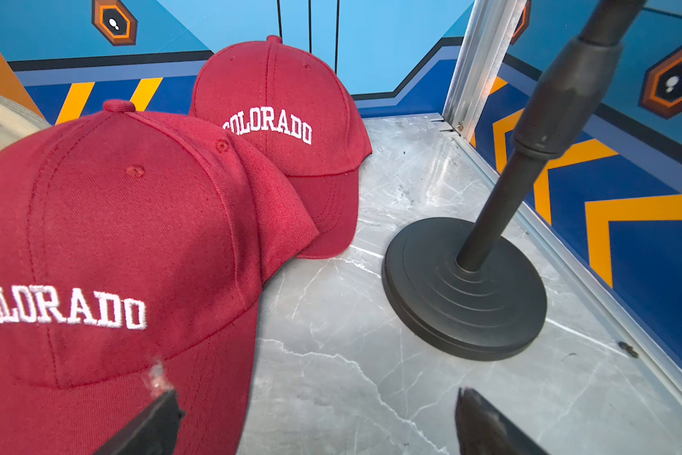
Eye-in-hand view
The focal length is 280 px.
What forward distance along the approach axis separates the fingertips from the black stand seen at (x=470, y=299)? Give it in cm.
about 9.5 centimeters
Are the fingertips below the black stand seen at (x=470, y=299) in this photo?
yes
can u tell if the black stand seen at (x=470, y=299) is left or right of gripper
right
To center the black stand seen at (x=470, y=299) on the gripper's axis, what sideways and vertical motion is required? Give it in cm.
10.3 centimeters right, then 2.9 centimeters down
